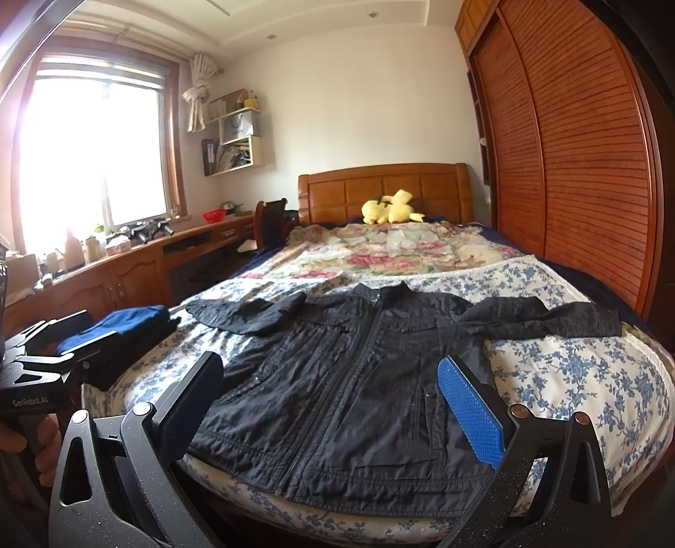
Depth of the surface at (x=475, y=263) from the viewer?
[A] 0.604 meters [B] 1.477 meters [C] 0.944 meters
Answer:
C
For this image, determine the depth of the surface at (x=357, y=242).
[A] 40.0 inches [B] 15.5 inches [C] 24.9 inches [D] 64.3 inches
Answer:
D
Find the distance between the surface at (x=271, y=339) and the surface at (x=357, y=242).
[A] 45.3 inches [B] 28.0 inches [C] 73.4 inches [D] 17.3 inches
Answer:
A
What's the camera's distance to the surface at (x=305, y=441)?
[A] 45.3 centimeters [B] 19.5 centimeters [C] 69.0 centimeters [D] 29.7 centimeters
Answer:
D
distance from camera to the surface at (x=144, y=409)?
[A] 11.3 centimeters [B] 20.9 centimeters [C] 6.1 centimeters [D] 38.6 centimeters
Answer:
C
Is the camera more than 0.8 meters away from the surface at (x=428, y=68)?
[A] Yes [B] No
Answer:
A
